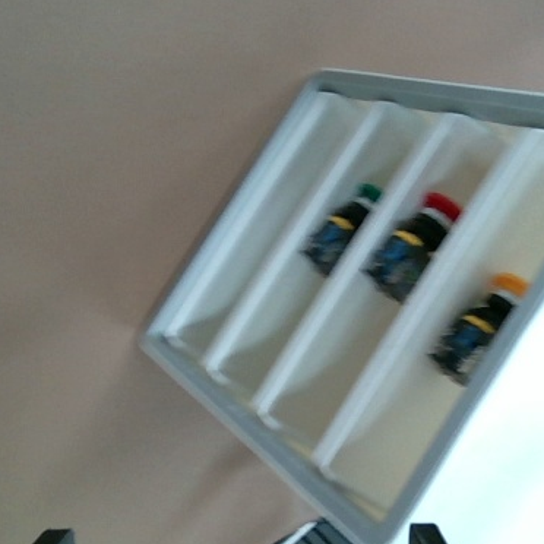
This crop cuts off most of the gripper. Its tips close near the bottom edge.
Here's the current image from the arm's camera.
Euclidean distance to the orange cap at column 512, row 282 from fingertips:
0.285 m
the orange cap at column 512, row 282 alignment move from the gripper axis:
0.165 m right / 0.071 m up
